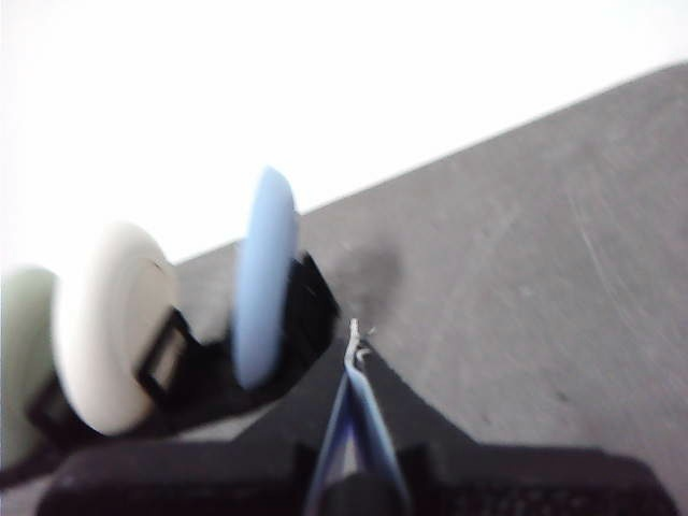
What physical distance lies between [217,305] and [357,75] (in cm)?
40.3

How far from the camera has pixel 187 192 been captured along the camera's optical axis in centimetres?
83.7

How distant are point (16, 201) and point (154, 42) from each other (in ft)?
1.26

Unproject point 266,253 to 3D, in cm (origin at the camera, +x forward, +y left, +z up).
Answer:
(36.3, 6.5, 0.2)

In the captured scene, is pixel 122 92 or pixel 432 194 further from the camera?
pixel 122 92

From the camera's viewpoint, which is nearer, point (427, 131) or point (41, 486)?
point (41, 486)

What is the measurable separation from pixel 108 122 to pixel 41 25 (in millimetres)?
156

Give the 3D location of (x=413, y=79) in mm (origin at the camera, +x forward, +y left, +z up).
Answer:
(743, -93, 272)

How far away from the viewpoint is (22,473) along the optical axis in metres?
0.50

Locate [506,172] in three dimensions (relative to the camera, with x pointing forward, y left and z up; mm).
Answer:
(643, -204, 111)

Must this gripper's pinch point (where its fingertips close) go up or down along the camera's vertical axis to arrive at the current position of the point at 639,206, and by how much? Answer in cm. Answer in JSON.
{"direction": "up", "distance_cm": 7.3}

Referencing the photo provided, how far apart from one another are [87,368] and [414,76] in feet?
1.94

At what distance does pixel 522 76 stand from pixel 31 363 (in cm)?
72.9

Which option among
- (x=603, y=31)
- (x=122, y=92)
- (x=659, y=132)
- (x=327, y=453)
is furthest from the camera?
(x=122, y=92)

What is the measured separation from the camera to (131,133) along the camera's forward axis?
78.8 centimetres

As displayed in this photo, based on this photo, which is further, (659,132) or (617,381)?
(659,132)

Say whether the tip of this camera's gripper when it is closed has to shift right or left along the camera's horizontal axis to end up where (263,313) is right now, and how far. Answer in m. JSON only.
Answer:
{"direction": "left", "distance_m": 0.067}

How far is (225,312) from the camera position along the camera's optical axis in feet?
2.12

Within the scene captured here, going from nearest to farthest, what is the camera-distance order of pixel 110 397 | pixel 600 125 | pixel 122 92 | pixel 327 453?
pixel 327 453, pixel 110 397, pixel 600 125, pixel 122 92

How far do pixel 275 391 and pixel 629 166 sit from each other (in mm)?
444

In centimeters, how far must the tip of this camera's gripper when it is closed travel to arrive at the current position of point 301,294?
29.9

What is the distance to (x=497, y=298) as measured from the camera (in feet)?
1.44

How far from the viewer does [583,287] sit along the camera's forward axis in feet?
1.33

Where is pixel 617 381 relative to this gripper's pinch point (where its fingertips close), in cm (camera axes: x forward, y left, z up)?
(18.5, -17.4, -5.6)

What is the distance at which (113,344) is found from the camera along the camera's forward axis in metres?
0.41

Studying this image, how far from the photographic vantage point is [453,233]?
0.57 m

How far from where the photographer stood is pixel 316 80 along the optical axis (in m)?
0.75
